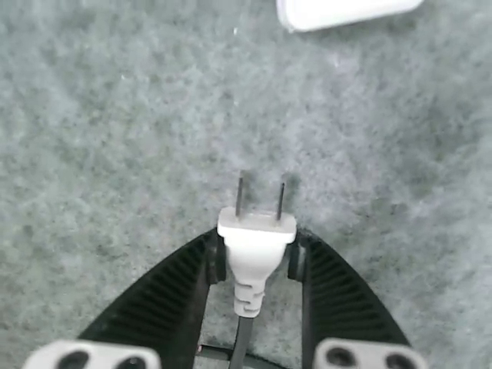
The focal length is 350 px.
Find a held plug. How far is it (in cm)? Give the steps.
Position in the image: (258, 227)
Edges: (217, 228), (282, 259)
Size in pixels = sqrt((282 - 217)^2 + (259 - 228)^2) = 72 px
Real size ≈ 2.4 cm
Depth = focal length * real size / size in pixels = 350 * 2.4 / 72 = 11.7 cm
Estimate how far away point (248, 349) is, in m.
0.14
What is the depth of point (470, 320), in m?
0.14
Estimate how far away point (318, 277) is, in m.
0.10
